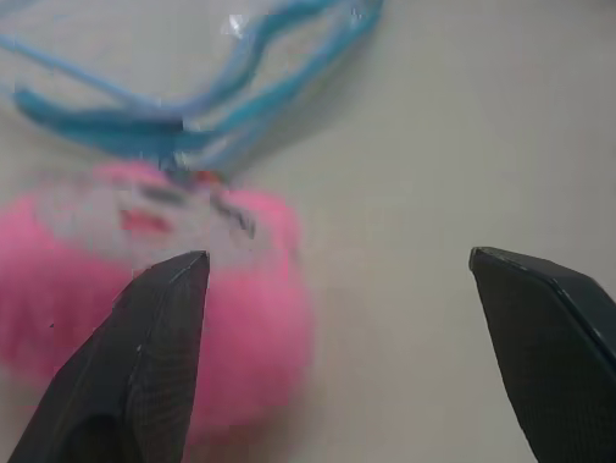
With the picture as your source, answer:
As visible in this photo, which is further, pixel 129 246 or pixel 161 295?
pixel 129 246

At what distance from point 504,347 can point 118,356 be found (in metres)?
0.066

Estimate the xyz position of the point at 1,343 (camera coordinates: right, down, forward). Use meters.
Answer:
(-0.072, 0.027, 0.110)

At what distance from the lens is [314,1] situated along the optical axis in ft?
0.798

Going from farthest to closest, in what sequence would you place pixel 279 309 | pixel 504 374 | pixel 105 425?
pixel 279 309, pixel 504 374, pixel 105 425

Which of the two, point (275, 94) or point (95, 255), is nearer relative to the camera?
point (95, 255)

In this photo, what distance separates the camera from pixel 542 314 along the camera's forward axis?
0.073m

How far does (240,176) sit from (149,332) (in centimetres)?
13.6

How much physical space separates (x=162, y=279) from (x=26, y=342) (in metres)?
0.056

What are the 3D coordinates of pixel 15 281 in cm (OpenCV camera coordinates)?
(-6.8, 1.2, 10.8)

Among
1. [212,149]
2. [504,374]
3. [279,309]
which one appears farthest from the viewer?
[212,149]

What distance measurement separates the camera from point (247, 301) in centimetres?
12.1

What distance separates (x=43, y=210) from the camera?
11.9cm

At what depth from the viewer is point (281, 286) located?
13.0 centimetres

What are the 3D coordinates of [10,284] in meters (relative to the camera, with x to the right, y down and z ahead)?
(-0.069, 0.012, 0.108)

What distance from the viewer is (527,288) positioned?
0.257 feet

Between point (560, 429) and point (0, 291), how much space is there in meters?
0.115

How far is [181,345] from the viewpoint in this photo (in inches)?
3.04

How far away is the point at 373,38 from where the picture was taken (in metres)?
0.257

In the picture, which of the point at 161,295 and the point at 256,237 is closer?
the point at 161,295

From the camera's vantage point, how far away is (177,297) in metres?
0.077

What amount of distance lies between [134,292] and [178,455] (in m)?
0.026
